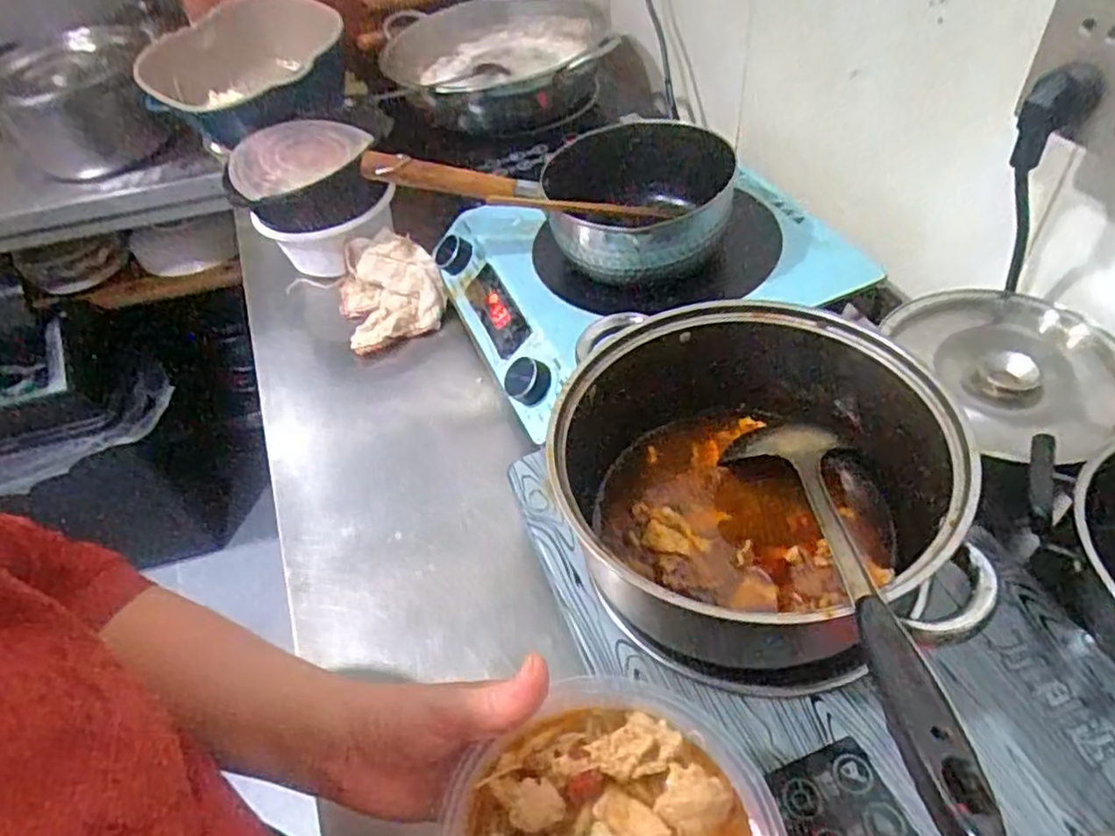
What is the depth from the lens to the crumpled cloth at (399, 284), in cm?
80.8
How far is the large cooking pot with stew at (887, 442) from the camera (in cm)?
47.2
